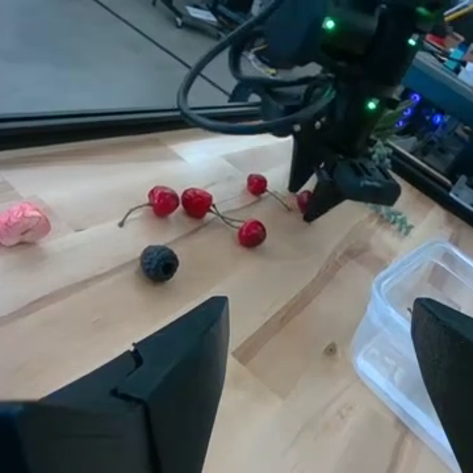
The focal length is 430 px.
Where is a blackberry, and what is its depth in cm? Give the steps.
Position in the image: (160, 264)
Endpoints: (144, 249), (172, 277)
Apparent size = √((172 - 144)² + (277 - 249)²) = 40 px
Real size ≈ 2.6 cm
Distance = focal length · real size / apparent size = 430 · 2.6 / 40 = 27.9 cm
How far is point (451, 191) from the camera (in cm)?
75.7
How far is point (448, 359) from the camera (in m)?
0.087
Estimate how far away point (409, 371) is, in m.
0.287
